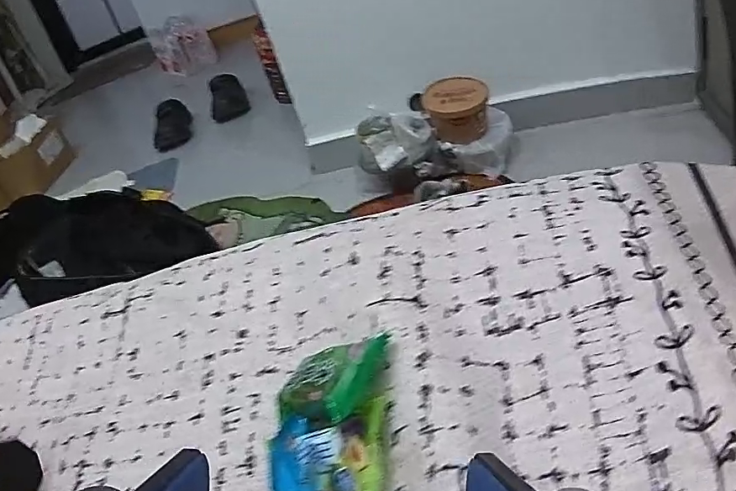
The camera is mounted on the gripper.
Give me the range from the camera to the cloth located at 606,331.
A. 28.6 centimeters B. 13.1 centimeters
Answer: A
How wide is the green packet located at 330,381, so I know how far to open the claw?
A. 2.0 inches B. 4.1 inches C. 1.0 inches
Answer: A
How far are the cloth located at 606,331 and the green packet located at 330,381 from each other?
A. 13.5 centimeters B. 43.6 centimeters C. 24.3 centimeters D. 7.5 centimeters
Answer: A
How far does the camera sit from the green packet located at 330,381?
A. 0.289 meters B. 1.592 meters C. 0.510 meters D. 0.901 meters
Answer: A
